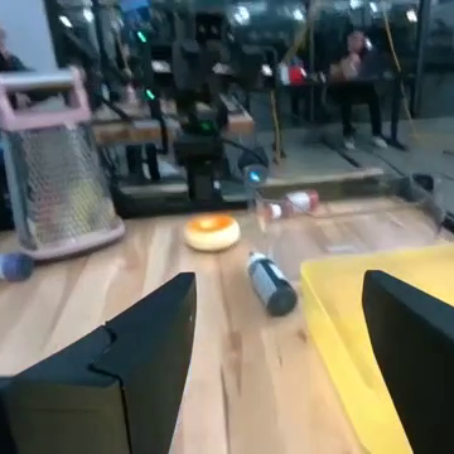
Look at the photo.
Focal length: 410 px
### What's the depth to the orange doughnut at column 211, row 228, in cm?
60.3 cm.

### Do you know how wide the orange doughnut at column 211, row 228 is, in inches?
3.1 in.

